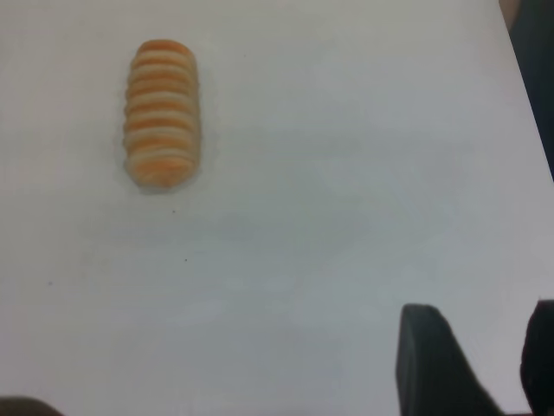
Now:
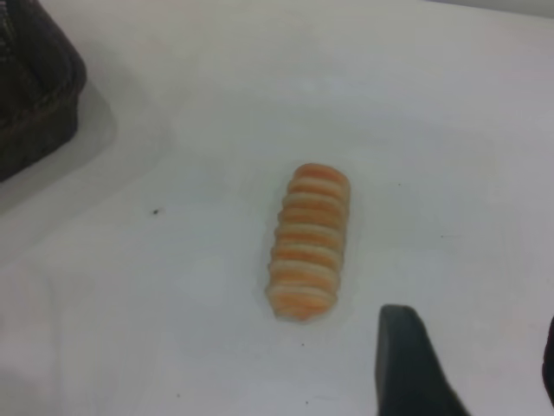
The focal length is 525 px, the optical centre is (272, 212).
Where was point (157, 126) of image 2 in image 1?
out of view
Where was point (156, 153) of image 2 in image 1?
out of view
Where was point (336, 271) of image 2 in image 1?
[192, 133]
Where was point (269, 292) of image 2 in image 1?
[127, 165]
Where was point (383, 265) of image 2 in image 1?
[241, 131]
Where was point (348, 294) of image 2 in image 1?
[210, 160]
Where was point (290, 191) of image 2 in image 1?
[135, 67]
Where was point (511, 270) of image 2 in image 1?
[356, 118]
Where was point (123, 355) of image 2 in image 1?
out of view
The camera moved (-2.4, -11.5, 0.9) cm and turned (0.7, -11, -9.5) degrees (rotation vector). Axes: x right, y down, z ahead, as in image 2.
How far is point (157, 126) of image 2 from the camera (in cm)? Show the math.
In image 1: out of view, so can't triangulate
Depth ≈ 55.4 cm
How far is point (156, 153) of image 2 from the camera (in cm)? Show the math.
In image 1: out of view, so can't triangulate
Depth ≈ 53.9 cm
